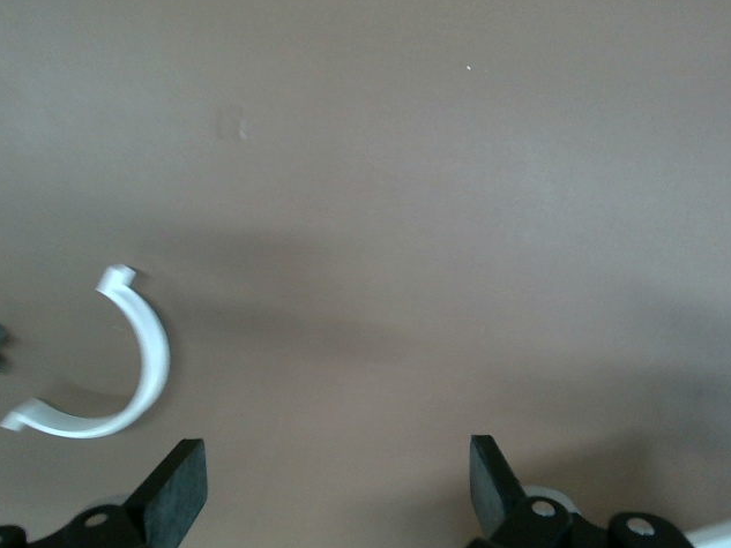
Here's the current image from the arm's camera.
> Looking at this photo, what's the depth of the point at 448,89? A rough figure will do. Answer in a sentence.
In this image, the depth of the point at 448,89 is roughly 393 mm.
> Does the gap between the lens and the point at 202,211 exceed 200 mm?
yes
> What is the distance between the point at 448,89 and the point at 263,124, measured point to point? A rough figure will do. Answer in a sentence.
Taking depth into account, the point at 448,89 and the point at 263,124 are 166 mm apart.
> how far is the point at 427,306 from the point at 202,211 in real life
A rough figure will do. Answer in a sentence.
Measured in 3D, the distance from the point at 202,211 to the point at 427,306 is 227 mm.
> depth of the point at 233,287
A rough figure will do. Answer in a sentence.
The picture puts the point at 233,287 at a depth of 424 mm.
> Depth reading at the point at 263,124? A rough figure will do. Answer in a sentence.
The point at 263,124 has a depth from the camera of 401 mm.
